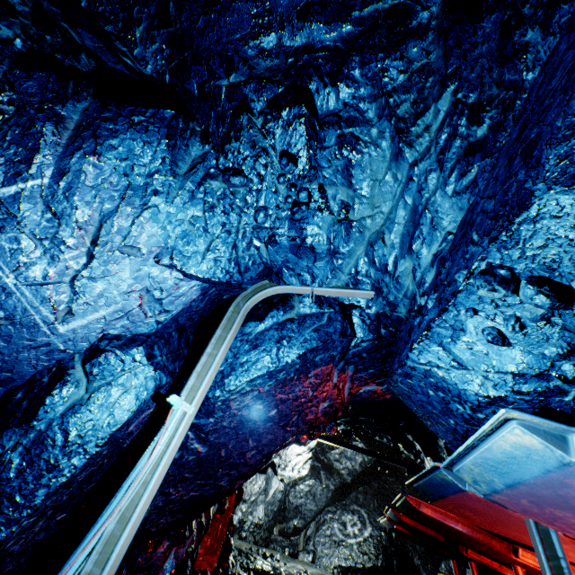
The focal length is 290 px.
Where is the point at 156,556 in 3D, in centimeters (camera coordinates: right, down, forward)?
(-173, 356, 381)

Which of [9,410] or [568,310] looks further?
[9,410]

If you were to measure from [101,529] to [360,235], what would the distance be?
347 centimetres

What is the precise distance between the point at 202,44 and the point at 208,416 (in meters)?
3.75

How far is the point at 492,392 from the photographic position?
2.06 meters

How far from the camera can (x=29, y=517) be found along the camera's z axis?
240 cm

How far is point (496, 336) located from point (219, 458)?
3.45m

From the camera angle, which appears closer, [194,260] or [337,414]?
[194,260]

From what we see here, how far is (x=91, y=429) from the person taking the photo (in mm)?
2715

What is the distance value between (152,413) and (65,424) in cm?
82

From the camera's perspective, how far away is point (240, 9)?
7.73 feet

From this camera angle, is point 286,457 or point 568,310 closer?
point 568,310

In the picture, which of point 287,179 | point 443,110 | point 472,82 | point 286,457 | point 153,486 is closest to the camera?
point 472,82

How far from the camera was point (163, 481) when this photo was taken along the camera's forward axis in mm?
3500

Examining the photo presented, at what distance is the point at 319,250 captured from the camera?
3.37 metres

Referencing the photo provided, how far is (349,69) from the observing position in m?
2.44

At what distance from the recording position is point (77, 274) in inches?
104

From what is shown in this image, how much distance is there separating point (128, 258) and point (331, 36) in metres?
2.68

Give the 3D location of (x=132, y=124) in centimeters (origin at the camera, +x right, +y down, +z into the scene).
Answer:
(-133, -140, 246)

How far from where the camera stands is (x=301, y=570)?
1165 cm

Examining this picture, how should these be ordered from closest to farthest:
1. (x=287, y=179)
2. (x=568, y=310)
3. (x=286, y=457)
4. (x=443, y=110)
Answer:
(x=568, y=310)
(x=443, y=110)
(x=287, y=179)
(x=286, y=457)

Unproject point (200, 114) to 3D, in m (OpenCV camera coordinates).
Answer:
(-0.84, -1.68, 2.80)

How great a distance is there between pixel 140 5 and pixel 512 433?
440cm
